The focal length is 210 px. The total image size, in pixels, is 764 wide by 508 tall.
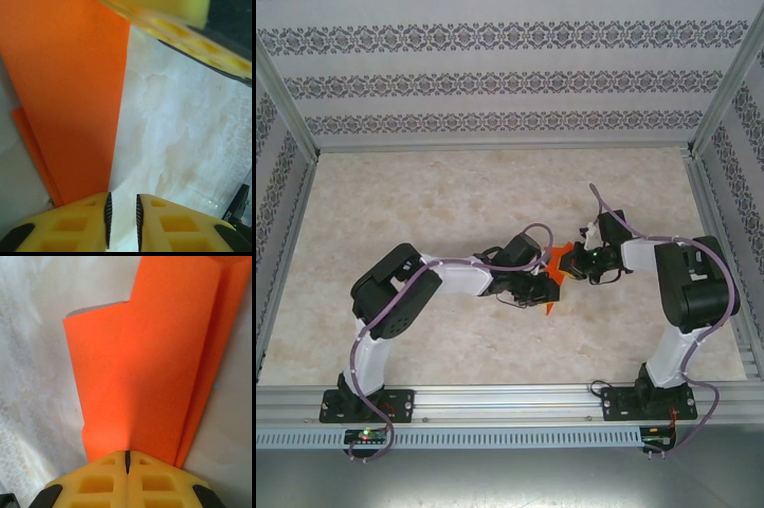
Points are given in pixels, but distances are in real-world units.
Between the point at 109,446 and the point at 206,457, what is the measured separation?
0.166 ft

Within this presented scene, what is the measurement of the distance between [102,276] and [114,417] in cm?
5.8

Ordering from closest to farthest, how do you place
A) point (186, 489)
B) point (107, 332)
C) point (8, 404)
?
point (186, 489) < point (107, 332) < point (8, 404)

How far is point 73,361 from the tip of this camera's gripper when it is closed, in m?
0.056

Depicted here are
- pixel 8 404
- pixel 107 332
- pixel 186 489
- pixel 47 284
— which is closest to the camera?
pixel 186 489

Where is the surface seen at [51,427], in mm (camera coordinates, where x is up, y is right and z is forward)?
(-35, -57, 159)

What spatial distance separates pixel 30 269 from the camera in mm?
113

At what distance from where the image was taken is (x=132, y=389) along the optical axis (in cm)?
8.2

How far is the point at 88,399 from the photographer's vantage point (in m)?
0.107

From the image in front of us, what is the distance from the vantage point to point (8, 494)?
156 millimetres

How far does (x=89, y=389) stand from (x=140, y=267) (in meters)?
0.060

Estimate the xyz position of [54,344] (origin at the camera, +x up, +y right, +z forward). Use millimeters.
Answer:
(22, -41, 118)

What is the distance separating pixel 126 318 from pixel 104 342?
16 mm

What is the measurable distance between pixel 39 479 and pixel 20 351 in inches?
6.32

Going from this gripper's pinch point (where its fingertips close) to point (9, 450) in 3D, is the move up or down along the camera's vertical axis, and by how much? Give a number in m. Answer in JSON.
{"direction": "down", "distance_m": 0.074}

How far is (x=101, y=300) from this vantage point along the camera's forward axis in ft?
0.263

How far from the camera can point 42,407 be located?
6.33 inches

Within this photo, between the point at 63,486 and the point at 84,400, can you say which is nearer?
the point at 63,486

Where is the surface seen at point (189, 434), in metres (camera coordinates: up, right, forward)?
(-0.017, 0.021, 0.068)

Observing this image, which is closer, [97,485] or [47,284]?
[97,485]

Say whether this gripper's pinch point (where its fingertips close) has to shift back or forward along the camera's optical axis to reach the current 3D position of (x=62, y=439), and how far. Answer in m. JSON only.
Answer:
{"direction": "forward", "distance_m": 0.057}

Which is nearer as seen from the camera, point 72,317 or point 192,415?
point 192,415

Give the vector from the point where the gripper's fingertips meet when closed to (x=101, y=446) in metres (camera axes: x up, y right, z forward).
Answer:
(0.002, -0.014, 0.016)

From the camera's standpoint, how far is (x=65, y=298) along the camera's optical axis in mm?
97

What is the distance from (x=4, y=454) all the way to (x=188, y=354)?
1.420ft

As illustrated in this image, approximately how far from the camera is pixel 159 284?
0.061 meters

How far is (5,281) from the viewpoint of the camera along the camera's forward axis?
0.143m
